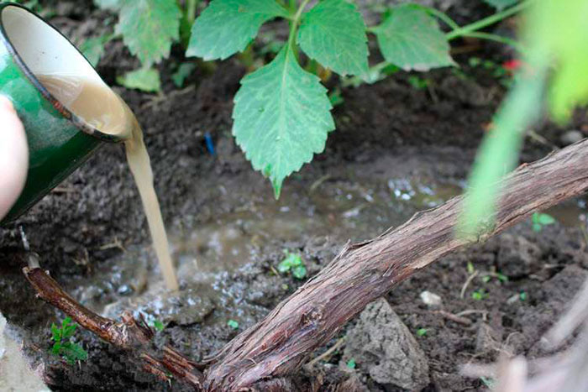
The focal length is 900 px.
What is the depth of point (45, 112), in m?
0.495
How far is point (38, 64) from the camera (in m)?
0.557
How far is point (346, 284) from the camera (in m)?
0.511
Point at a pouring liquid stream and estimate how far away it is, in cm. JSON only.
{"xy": [135, 148], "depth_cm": 58.7}
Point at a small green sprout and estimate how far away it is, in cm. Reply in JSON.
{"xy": [66, 342], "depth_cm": 55.3}
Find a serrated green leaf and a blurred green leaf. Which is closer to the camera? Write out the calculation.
Serrated green leaf: at (281, 117), depth ≈ 58.6 cm
Blurred green leaf: at (501, 150), depth ≈ 32.5 cm
Compare the depths: 32.5 < 58.6
Closer to the camera: blurred green leaf
